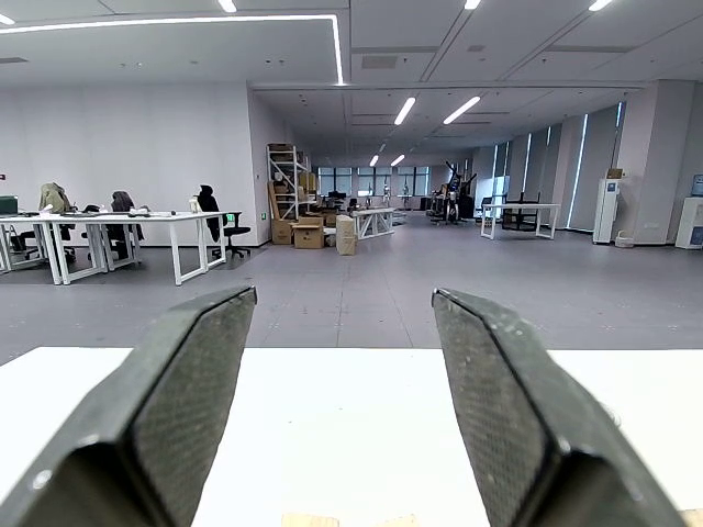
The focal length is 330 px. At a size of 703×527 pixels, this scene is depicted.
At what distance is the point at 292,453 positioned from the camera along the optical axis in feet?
0.913

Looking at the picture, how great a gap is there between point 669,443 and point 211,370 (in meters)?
0.399

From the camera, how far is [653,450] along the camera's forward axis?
0.281 metres

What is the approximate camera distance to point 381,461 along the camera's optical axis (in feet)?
0.889

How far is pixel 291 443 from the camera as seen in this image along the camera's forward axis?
0.956 feet

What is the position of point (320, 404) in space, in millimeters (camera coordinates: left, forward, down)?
(31, 342, 128)

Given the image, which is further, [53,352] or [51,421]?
[53,352]

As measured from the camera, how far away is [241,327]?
0.296 feet

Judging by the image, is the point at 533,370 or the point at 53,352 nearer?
the point at 533,370

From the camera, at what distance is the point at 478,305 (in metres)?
0.076

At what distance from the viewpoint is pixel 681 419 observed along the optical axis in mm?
319

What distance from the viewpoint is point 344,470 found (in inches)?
10.36

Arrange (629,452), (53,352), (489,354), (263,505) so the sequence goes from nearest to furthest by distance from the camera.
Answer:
(629,452)
(489,354)
(263,505)
(53,352)

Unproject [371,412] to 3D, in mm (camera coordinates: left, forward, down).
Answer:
(-21, 331, 131)

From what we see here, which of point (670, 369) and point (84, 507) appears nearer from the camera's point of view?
point (84, 507)

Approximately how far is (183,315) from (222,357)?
1.4 centimetres

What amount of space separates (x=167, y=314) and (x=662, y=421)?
44.0 cm

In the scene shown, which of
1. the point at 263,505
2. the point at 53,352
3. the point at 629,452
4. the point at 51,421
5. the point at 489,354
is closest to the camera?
the point at 629,452

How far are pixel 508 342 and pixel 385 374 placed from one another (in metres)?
0.348

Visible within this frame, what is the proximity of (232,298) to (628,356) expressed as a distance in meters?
0.546

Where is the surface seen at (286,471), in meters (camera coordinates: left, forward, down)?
(0.050, 0.262, 0.150)

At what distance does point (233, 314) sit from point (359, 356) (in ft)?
1.202

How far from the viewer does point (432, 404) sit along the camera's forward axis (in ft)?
1.125
